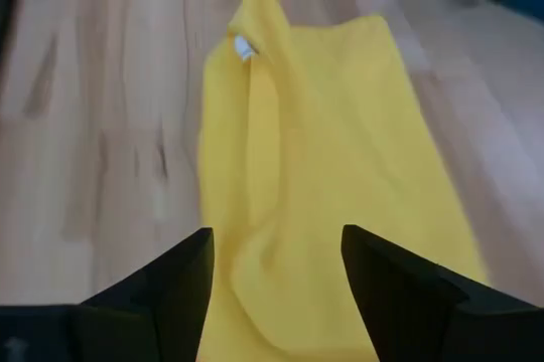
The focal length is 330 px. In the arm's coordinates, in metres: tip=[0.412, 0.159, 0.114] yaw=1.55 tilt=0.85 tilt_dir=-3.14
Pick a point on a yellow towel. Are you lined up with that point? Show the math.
Yellow towel: pixel (319, 159)
Where the gripper would land if it went straight down: (266, 300)
Error right in the picture: about 0.046 m
Error up in the picture: about 0.109 m
Picture right, in the arm's axes = (cos(yaw), sin(yaw)) = (cos(1.55), sin(1.55)) = (0.021, 1.000)
Picture up, in the arm's axes = (-sin(yaw), cos(yaw)) = (-1.000, 0.021)
Move = error right * picture right + error up * picture up = 0.046 * (0.021, 1.000) + 0.109 * (-1.000, 0.021) = (-0.108, 0.048) m
Target = tip + move = (0.412, 0.159) + (-0.108, 0.048) = (0.304, 0.207) m
Distance to move = sqrt((-0.108)^2 + 0.048^2) = 0.118 m
Lined up (within 0.02 m)? 0.118 >= 0.02, so no
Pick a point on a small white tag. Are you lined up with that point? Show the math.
Small white tag: pixel (244, 48)
Where the gripper would land if it went straight down: (266, 300)
Error right in the picture: about -0.015 m
Error up in the picture: about 0.216 m
Picture right, in the arm's axes = (cos(yaw), sin(yaw)) = (cos(1.55), sin(1.55)) = (0.021, 1.000)
Picture up, in the arm's axes = (-sin(yaw), cos(yaw)) = (-1.000, 0.021)
Move = error right * picture right + error up * picture up = -0.015 * (0.021, 1.000) + 0.216 * (-1.000, 0.021) = (-0.216, -0.010) m
Target = tip + move = (0.412, 0.159) + (-0.216, -0.010) = (0.196, 0.149) m
Distance to move = sqrt((-0.216)^2 + (-0.010)^2) = 0.216 m
Lined up (within 0.02 m)? 0.216 >= 0.02, so no
